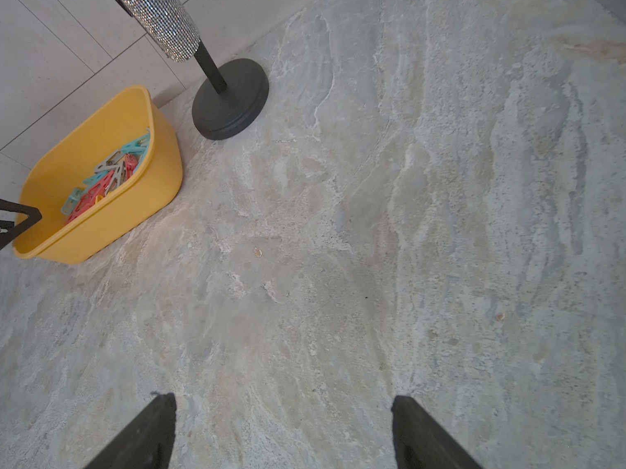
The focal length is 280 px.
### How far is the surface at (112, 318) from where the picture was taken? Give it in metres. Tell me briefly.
The distance from the camera to the surface at (112, 318) is 0.309m.

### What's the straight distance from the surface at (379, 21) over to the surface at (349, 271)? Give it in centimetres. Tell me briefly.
A string stretched from the surface at (379, 21) to the surface at (349, 271) would measure 27.7cm.

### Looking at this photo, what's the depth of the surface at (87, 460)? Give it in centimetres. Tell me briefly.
The z-distance from the camera to the surface at (87, 460) is 25.1cm.

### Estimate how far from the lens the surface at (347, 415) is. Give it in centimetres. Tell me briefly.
The distance from the camera to the surface at (347, 415) is 20.4cm.

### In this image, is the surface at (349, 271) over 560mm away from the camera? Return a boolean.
false

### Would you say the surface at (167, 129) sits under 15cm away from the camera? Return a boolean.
false

